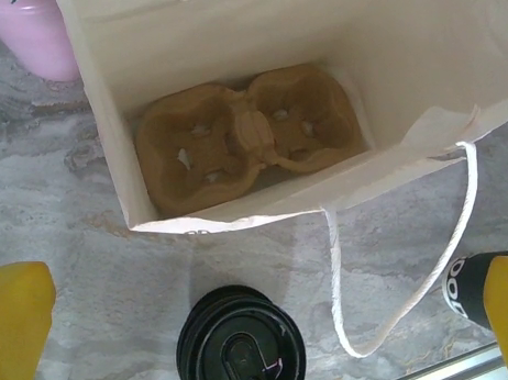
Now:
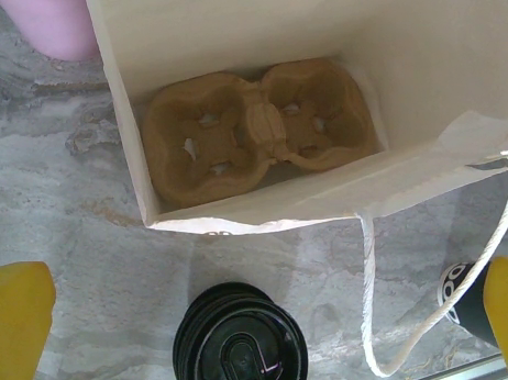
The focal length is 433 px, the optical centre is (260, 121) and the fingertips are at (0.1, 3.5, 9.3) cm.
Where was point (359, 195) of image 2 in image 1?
[330, 191]
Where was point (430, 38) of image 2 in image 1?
[402, 40]
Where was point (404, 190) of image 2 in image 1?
[369, 184]
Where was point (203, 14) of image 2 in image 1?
[184, 31]
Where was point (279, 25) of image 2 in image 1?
[259, 36]
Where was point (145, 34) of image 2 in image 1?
[130, 53]
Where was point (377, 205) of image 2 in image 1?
[343, 199]
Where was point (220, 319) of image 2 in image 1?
[218, 319]
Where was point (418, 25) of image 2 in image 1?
[391, 28]
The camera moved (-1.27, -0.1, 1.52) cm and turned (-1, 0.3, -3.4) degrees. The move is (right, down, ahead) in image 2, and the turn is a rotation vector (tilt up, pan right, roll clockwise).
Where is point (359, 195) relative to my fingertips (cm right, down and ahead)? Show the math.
Same point in image 1: (330, 191)
Lens distortion: small
Corrected for the turn = (330, 191) rotated by (1, -0.3, 3.4) degrees = (323, 187)
Disparity in x = 323 − 359 = -36 px
Pixels from centre = 323 − 260 = 63 px
Depth = (focal length × move right − pixels from centre × move ahead) ÷ disparity = (433 × (-1.27) − 63 × 1.52) ÷ (-36) = (-549.91 − 95.76) ÷ (-36) = -645.67 ÷ (-36) = 17.9 cm
Right of the camera = (x − centre x) × depth ÷ focal length = (359 − 260) × 17.9 ÷ 433 = 4.1 cm
Down from the camera = (y − centre y) × depth ÷ focal length = (195 − 121) × 17.9 ÷ 433 = 3.1 cm
From the fingertips = (right, down, depth) − fingertips = (4.1, 3.1, 17.9) − (0.1, 3.5, 9.3) = (4.0, -0.4, 8.6) cm
Between the fingers? no
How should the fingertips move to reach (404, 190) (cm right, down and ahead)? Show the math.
Same point in image 1: (369, 184)
Lens distortion: small
Corrected for the turn = (369, 184) rotated by (1, -0.3, 3.4) degrees = (363, 182)
Disparity in x = 363 − 404 = -41 px
Pixels from centre = 363 − 260 = 103 px
Depth = (focal length × move right − pixels from centre × move ahead) ÷ disparity = (433 × (-1.27) − 103 × 1.52) ÷ (-41) = (-549.91 − 156.56) ÷ (-41) = -706.47 ÷ (-41) = 17.2 cm
Right of the camera = (x − centre x) × depth ÷ focal length = (404 − 260) × 17.2 ÷ 433 = 5.7 cm
Down from the camera = (y − centre y) × depth ÷ focal length = (190 − 121) × 17.2 ÷ 433 = 2.7 cm
From the fingertips = (right, down, depth) − fingertips = (5.7, 2.7, 17.2) − (0.1, 3.5, 9.3) = (5.6, -0.8, 7.9) cm
Between the fingers? no
